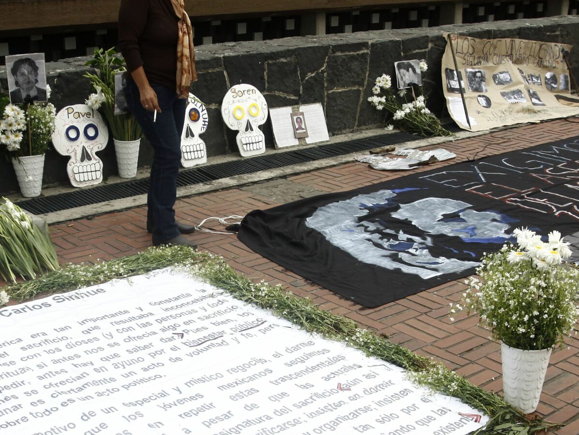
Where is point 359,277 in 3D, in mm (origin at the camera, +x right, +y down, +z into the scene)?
(425, 364, 5251)

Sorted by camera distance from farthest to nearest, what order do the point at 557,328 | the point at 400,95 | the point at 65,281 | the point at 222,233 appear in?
the point at 400,95 > the point at 222,233 > the point at 65,281 > the point at 557,328

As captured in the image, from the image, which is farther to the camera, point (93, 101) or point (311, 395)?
point (93, 101)

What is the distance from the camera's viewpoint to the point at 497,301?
11.9 feet

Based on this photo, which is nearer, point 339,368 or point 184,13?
point 339,368

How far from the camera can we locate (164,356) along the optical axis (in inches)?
167

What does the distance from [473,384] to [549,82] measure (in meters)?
6.80

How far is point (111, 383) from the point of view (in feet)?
13.1

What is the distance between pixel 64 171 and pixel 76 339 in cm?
269

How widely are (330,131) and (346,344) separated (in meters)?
4.34

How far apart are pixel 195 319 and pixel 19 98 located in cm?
261

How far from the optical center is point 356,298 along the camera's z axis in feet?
16.3

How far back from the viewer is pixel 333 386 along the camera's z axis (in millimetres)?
3972

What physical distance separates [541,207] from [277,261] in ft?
7.51

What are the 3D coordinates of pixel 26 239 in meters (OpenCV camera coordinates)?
(-1.59, 0.13, 5.25)

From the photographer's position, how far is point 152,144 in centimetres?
558

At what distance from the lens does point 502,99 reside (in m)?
9.48

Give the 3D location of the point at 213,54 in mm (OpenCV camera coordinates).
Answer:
(-652, -1392, 7576)

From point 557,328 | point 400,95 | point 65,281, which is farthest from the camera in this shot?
point 400,95

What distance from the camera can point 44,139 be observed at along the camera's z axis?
6.39 m

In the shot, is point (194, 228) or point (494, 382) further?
point (194, 228)

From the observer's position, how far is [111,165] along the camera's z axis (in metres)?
7.09

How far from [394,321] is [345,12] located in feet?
30.0
